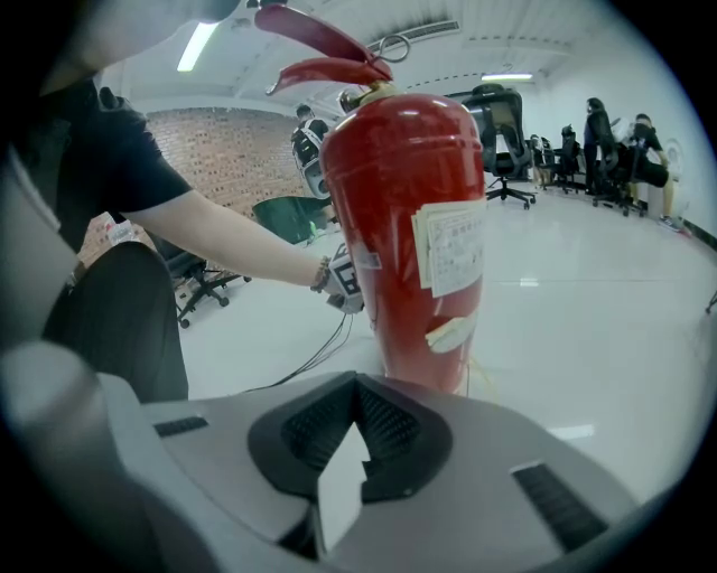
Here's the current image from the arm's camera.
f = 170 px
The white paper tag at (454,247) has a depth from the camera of 9.7 cm.
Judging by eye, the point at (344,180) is 9.9 cm from the camera.
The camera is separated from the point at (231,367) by 48.1 cm.
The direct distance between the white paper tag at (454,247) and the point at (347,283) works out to 18.8 cm.
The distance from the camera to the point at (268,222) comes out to 208.0 cm.
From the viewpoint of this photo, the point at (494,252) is 63.2 cm away.
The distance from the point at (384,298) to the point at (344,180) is 9.2 cm.
